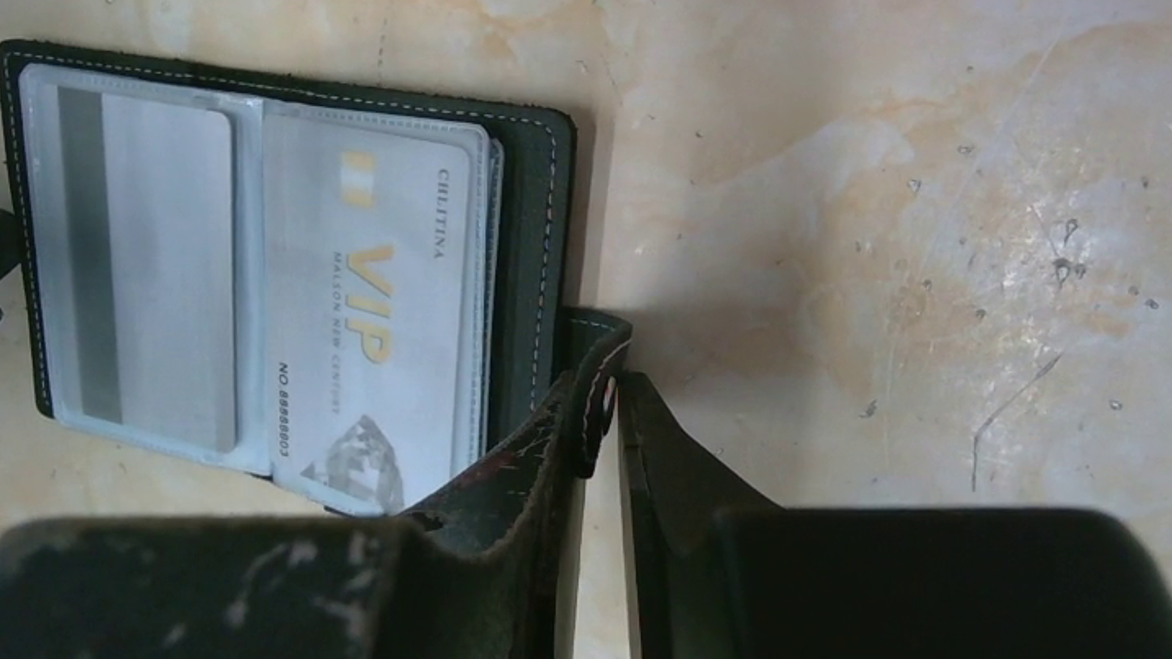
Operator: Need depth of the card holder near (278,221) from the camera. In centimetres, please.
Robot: Maybe 15.9 cm.
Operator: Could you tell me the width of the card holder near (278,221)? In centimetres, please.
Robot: I'd put it at 9.8 cm.
